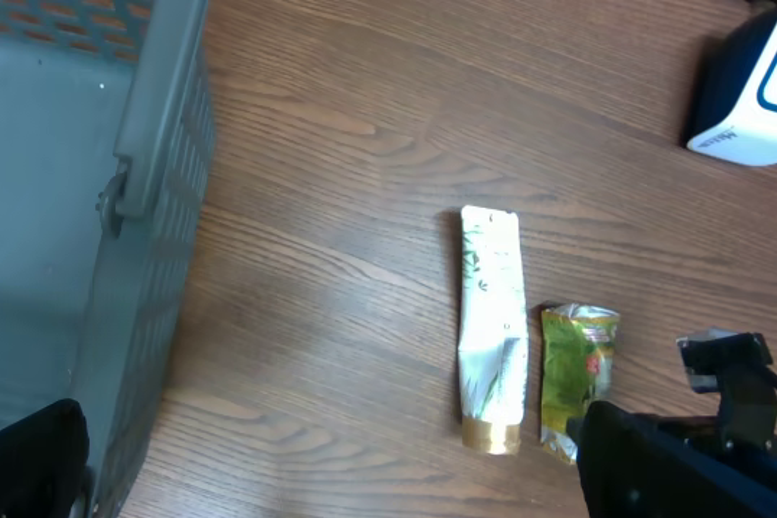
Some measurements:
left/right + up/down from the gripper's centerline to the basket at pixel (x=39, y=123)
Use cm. 25 cm to the left, then 0 cm up
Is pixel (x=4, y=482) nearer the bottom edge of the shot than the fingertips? yes
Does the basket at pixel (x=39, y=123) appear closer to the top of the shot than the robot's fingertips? yes
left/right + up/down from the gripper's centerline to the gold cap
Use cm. 14 cm to the right, then 23 cm down
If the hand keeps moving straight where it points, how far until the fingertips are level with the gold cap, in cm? 22 cm
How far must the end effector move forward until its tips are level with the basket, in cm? 35 cm
